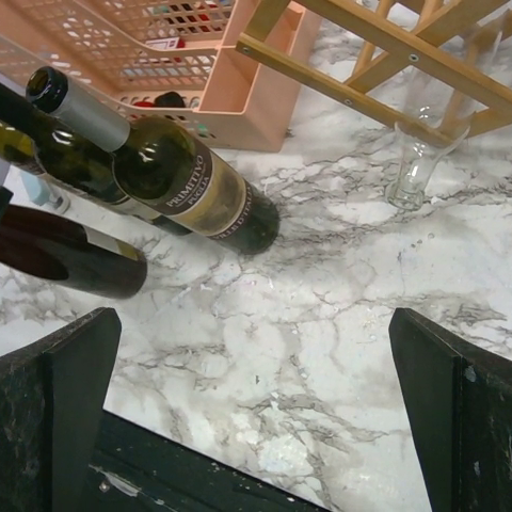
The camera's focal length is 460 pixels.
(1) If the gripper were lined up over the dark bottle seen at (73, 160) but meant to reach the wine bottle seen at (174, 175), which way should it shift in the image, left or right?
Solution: right
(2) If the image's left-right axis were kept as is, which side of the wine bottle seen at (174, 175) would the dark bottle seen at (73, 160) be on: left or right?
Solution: left
